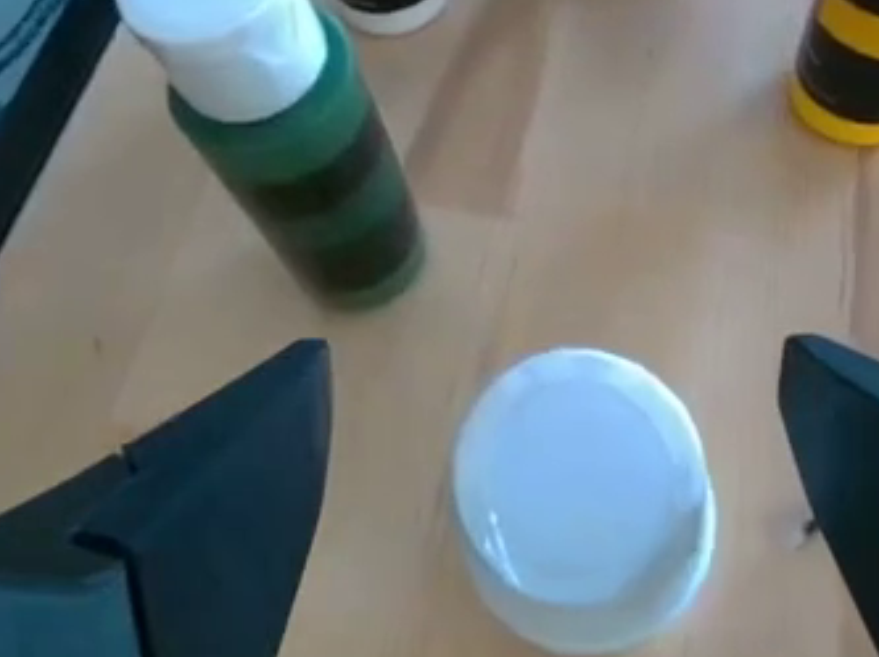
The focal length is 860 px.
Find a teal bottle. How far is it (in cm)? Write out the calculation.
Pixel: (273, 104)
Edge pixels: (208, 163), (354, 63)
Size in the image = √((354 - 208)² + (163 - 63)²) = 177 px
Real size ≈ 3.0 cm
Depth = focal length · real size / size in the image = 860 · 3.0 / 177 = 14.6 cm
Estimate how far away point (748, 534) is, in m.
0.175
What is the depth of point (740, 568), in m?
0.172
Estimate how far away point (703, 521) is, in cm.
8.8
